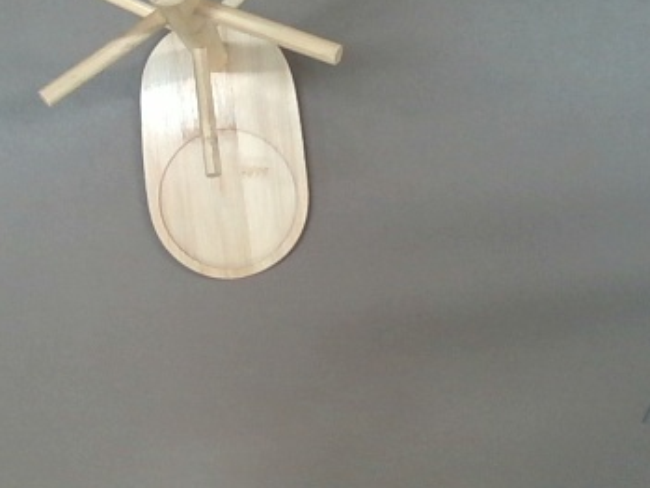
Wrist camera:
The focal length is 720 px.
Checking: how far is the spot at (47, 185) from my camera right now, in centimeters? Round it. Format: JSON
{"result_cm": 61}
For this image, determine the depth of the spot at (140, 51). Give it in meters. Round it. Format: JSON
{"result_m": 0.60}
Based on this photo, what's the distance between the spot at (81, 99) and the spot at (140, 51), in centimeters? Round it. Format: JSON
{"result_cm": 7}
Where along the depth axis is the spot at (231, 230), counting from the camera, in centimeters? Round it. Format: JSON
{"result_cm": 62}
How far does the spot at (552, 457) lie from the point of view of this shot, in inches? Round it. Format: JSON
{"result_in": 27}
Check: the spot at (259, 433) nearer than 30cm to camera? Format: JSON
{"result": false}
